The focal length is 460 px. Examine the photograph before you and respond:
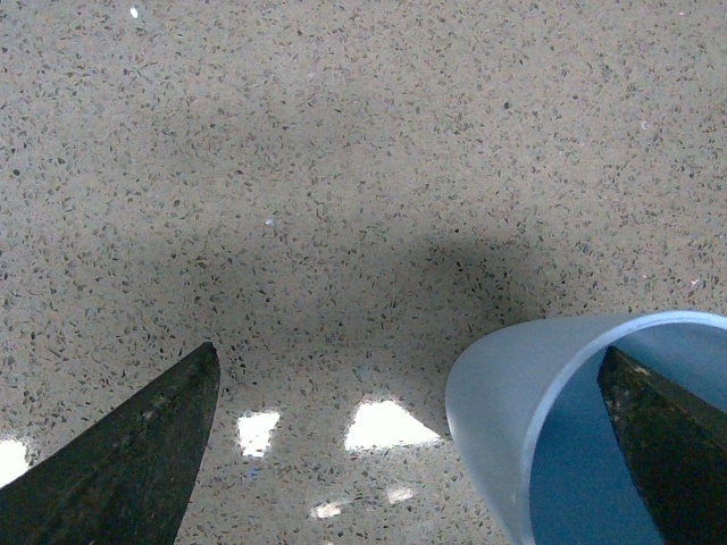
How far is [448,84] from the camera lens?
20.8 cm

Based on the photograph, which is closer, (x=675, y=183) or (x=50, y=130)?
(x=50, y=130)

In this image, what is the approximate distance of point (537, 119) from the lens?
0.693 feet

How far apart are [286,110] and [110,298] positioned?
0.358ft

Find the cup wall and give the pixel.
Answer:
(511, 399)

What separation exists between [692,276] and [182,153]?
241 millimetres

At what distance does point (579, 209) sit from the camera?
21.0 centimetres

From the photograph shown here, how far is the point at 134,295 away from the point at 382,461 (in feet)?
0.411

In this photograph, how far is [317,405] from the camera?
0.192 metres

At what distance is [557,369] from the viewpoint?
0.092 meters

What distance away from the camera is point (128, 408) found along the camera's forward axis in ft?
0.253

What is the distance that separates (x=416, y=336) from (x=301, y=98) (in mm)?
117

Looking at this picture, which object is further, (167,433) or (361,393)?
(361,393)

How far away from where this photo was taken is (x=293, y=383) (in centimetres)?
19.1

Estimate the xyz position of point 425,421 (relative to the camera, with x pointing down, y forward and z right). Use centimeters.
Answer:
(6.2, 19.6, 2.7)

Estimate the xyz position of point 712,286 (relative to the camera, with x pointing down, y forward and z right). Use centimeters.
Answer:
(0.3, 21.4, 16.6)

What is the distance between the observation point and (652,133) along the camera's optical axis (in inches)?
8.53
